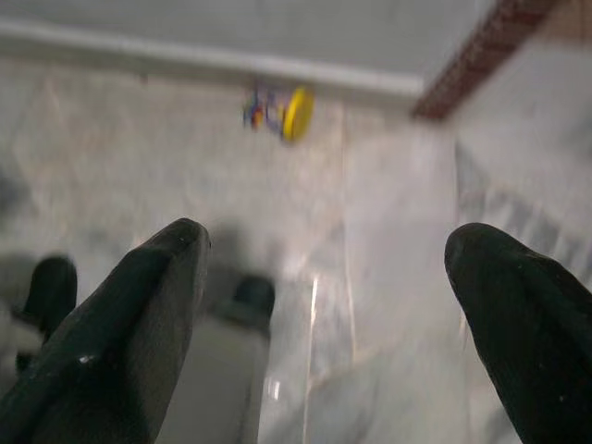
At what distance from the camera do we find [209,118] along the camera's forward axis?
0.676m

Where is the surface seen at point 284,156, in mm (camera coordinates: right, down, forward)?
(-17, -107, 669)

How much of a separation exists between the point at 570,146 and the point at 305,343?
0.610 meters

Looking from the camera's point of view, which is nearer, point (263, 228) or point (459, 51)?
point (459, 51)

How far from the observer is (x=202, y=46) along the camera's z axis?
0.589 metres

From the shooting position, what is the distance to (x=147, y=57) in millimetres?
621

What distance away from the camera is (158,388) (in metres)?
0.070

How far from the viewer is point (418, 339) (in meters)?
0.628

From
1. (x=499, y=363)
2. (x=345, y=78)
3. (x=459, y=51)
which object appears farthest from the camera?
(x=345, y=78)

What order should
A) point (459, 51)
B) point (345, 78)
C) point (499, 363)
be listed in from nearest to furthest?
point (499, 363), point (459, 51), point (345, 78)

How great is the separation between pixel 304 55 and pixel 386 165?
0.235 metres

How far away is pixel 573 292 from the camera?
2.58 inches

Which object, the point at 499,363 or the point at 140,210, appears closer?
the point at 499,363

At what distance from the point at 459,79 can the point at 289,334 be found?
0.469m

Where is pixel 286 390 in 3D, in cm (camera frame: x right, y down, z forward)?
(-1.2, 28.3, 61.1)

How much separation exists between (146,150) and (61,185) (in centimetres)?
15.6

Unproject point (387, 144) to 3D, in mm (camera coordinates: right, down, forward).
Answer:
(169, -130, 679)

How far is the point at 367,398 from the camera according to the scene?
611mm

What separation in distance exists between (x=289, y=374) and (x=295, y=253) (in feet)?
0.644

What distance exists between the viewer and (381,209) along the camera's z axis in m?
0.662

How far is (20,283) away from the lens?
62.4cm

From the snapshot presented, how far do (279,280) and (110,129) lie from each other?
15.86 inches

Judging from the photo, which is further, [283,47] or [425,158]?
[425,158]
